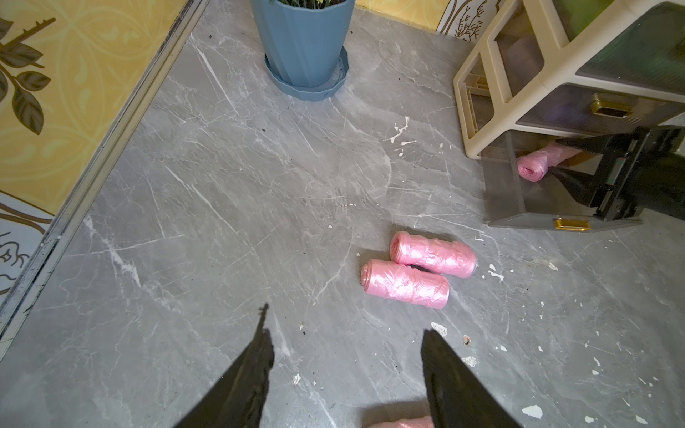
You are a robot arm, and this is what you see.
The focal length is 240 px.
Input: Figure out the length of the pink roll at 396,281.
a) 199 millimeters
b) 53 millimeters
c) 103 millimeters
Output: c
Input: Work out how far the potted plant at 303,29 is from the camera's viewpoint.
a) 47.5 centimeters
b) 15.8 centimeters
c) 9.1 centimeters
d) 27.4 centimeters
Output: d
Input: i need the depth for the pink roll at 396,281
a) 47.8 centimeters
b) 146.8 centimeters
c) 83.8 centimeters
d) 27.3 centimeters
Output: d
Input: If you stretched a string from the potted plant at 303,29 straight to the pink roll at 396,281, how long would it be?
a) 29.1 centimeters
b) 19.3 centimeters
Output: a
